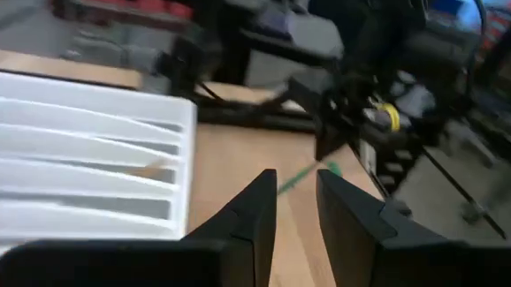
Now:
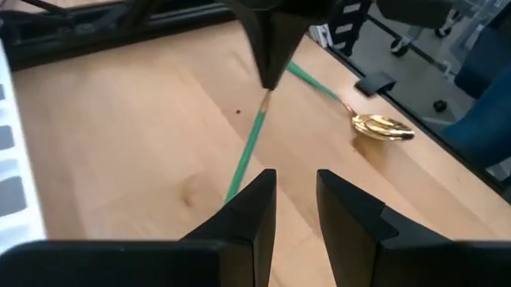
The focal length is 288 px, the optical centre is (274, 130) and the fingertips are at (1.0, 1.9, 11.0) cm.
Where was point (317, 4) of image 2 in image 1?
[348, 128]
